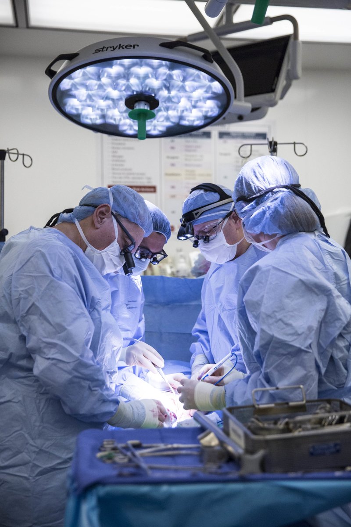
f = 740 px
- Is the spot at (x=281, y=352) set back farther from the camera than the electrocautery pen?
Options: No | Yes
- No
- Depth reading at the white surgical mask at (x=105, y=255)?
Options: 2.19 m | 0.83 m | 1.34 m | 0.51 m
- 2.19 m
- From the viewpoint of this shot, is the blue surgical cap at (x=119, y=206) under 0.9 m away?
Options: Yes | No
- No
- How far would I have to move to get from the ceiling-mounted monitor at (x=259, y=73) to the electrocautery pen at (x=216, y=366) in a straight line?
Options: 0.95 m | 0.29 m | 0.16 m | 0.52 m
- 0.95 m
- For this image, determine the depth of the ceiling-mounted monitor.
Options: 2.39 m | 3.89 m
- 2.39 m
- In this picture, how far from the camera is the spot at (x=77, y=393)?
Options: 6.96 m | 3.55 m | 1.81 m | 0.92 m
- 1.81 m
